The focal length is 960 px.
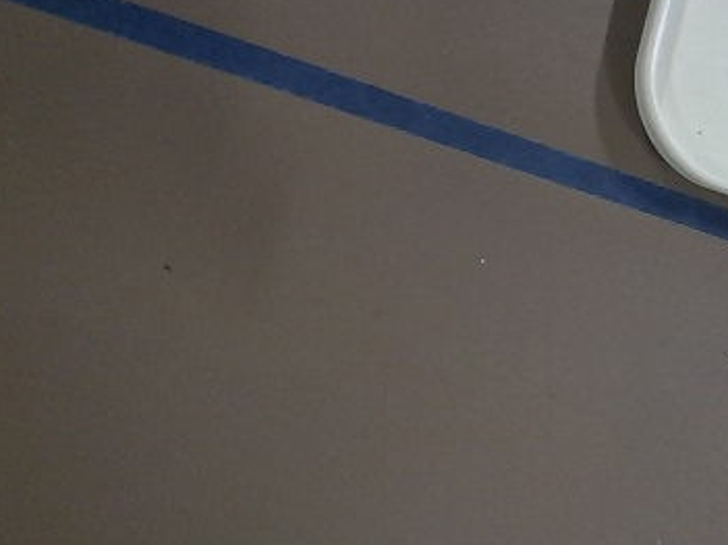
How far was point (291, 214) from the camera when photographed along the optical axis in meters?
0.27

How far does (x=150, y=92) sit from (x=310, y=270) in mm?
63

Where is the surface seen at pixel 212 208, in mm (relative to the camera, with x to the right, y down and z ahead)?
(-40, -17, 264)

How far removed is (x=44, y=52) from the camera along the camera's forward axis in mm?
255

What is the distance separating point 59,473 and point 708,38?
22.7 centimetres

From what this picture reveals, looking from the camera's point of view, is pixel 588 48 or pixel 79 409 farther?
pixel 588 48

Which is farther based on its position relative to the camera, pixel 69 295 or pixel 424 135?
pixel 424 135

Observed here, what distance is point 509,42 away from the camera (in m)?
0.28

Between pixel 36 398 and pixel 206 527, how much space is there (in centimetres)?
5.5

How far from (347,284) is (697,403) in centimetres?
11.9

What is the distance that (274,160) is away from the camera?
26.8 cm

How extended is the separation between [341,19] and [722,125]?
124 millimetres

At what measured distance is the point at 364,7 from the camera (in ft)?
0.90

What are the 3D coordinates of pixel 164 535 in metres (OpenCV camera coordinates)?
(-0.052, 0.070, 0.261)

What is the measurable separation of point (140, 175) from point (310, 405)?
0.08 m

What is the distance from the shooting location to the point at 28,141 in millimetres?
254

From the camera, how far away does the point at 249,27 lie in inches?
10.50

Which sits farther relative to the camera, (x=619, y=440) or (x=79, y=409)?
(x=619, y=440)

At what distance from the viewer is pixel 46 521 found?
0.837ft

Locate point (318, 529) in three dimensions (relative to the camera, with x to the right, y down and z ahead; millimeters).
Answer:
(-12, 71, 270)

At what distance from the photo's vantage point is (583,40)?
0.29m
